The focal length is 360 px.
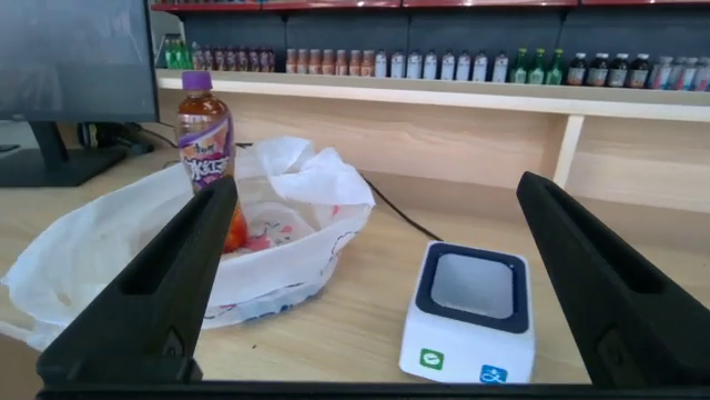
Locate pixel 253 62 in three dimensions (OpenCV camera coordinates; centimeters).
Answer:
(-57.3, -78.5, 207.8)

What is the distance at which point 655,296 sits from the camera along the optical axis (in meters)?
0.07

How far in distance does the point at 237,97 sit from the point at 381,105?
29.8 centimetres

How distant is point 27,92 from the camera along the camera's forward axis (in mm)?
666

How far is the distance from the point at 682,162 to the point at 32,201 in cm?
103.8

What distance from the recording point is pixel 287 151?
0.46 metres

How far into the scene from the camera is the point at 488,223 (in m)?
0.54

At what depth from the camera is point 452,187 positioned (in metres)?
0.65

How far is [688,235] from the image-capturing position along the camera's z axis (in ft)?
1.63

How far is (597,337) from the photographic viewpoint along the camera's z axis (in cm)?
8.2

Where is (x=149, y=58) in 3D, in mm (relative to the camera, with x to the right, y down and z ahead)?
(-365, -253, 646)

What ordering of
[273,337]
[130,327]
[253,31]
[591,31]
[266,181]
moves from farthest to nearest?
[253,31], [591,31], [266,181], [273,337], [130,327]

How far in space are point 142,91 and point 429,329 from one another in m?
0.66

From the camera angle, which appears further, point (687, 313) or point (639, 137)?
point (639, 137)

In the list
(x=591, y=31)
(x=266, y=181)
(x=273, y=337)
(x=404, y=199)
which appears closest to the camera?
(x=273, y=337)

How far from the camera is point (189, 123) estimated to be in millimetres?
378

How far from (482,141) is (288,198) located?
36.6 centimetres

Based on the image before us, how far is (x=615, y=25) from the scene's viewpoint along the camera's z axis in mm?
1715

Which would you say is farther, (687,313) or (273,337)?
(273,337)

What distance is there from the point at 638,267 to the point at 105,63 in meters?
0.80

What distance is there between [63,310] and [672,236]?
716 mm

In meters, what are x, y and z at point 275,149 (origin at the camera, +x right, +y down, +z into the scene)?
(-0.100, -0.065, 0.467)

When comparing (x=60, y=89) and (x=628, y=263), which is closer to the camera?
(x=628, y=263)
